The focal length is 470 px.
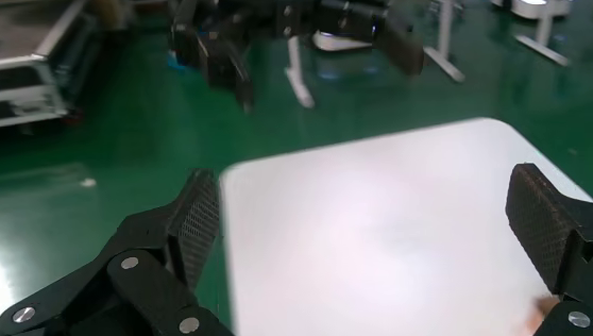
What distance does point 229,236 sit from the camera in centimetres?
74.0

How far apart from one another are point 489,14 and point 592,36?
818 mm

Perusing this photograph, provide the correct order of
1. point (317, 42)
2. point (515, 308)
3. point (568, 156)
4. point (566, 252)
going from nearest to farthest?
point (566, 252) → point (515, 308) → point (568, 156) → point (317, 42)

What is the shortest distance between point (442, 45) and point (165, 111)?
1743 mm

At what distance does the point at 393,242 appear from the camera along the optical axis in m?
0.69

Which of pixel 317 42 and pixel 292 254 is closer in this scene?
pixel 292 254

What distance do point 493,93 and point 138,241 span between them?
2766 mm

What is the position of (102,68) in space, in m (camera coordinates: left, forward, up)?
(1.330, 3.277, 0.687)

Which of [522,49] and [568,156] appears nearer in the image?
[568,156]

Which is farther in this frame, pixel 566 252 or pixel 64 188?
pixel 64 188

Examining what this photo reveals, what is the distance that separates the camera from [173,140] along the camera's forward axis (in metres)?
2.44

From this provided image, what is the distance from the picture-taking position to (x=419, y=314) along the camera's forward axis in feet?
1.93

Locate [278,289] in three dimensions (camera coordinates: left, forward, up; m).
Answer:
(0.023, 0.645, -0.167)

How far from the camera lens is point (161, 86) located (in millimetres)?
2975

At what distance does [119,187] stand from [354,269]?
172.5cm

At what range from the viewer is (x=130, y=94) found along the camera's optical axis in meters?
2.93

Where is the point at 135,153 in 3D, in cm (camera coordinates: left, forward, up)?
(79.5, 236.5, 7.3)

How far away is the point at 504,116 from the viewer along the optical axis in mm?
2370

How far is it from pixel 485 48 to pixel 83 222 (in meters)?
2.68

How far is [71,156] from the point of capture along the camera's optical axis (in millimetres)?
2388

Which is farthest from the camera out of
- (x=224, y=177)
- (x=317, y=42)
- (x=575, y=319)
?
(x=317, y=42)

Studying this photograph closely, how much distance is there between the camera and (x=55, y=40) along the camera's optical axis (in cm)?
241.6

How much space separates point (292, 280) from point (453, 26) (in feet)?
10.88
